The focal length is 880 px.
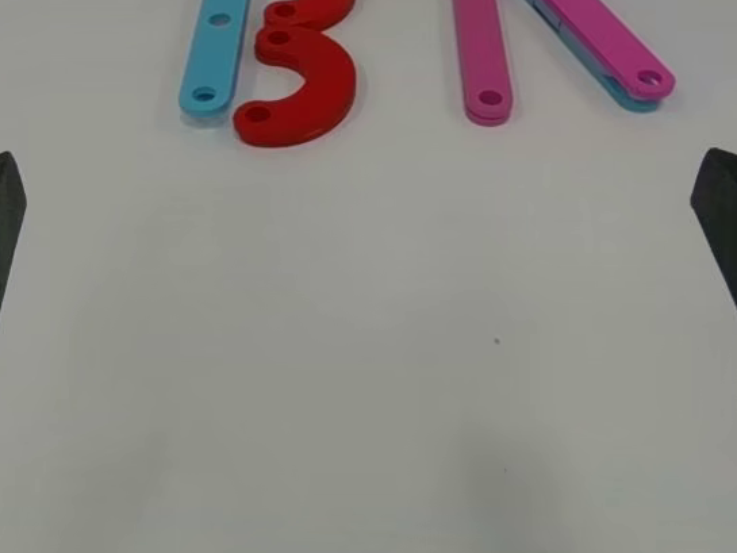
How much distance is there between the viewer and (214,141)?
324 mm

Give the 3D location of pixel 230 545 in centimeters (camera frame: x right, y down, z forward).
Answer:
(-3.6, 6.9, 22.8)

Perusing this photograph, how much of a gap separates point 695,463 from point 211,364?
13.8 centimetres

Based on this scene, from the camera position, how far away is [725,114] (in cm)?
33.9

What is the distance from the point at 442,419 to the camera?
0.828ft

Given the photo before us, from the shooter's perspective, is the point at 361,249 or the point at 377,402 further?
the point at 361,249

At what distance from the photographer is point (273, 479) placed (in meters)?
0.239

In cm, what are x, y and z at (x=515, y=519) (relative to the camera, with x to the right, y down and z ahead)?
(3.7, 6.3, 23.5)

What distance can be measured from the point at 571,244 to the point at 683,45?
12.8cm

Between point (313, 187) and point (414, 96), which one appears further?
point (414, 96)

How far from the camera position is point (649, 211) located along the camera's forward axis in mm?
305

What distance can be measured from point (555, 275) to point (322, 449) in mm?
96

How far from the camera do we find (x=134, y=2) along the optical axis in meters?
0.384

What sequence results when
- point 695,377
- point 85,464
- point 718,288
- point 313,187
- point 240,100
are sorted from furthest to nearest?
point 240,100, point 313,187, point 718,288, point 695,377, point 85,464

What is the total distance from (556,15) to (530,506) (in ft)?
0.716

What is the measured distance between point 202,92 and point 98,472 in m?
0.155

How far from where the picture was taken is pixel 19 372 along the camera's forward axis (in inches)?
10.14

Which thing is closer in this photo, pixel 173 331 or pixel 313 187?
pixel 173 331

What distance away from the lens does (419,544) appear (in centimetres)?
23.0

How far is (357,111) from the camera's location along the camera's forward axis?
336mm

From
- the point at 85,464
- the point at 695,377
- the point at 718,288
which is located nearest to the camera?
the point at 85,464

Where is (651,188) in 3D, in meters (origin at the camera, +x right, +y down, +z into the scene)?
(0.098, -0.031, 0.313)
